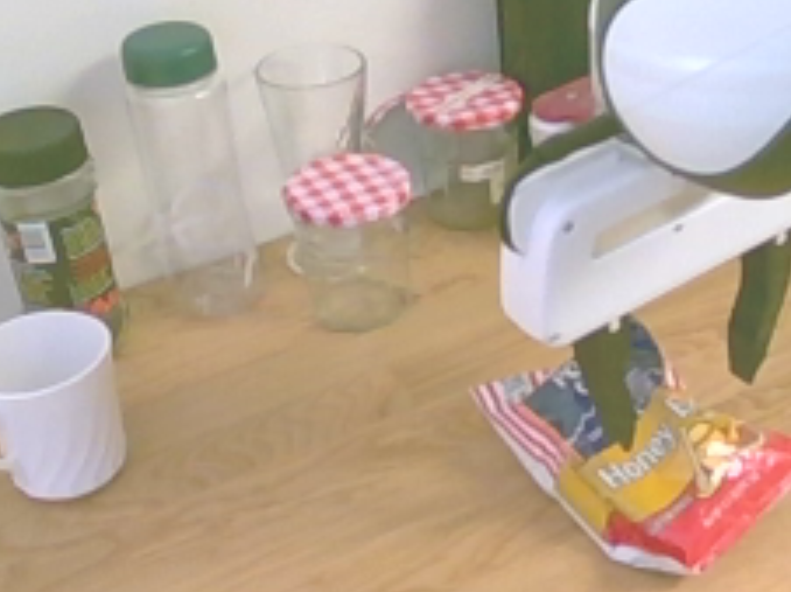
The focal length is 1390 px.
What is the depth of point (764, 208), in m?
0.655
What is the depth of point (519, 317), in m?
0.624
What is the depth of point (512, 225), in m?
0.589
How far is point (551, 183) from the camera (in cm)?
58.8
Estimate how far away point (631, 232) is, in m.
0.615
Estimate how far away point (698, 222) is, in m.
0.633
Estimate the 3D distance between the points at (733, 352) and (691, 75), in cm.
33.4
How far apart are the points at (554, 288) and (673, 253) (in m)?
0.068
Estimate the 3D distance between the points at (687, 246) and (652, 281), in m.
0.023
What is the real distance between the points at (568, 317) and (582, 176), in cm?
6.3
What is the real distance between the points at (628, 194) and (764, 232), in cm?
10.2
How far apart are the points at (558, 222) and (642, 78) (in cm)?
14.2
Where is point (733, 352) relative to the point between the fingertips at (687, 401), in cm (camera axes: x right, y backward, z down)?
2.7, -1.4, -2.6
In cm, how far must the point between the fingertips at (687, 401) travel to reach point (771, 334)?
5.6
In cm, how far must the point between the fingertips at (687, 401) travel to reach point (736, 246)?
10.6
